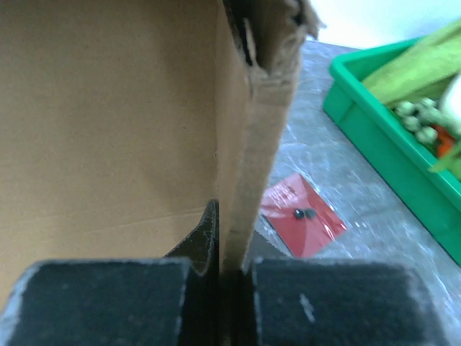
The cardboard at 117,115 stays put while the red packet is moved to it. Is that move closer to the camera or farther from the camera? closer
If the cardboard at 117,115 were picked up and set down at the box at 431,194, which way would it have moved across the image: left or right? right
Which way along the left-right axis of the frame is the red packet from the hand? right
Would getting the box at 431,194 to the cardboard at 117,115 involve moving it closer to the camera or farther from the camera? closer
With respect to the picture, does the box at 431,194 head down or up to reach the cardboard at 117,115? up
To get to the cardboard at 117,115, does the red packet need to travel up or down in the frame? up
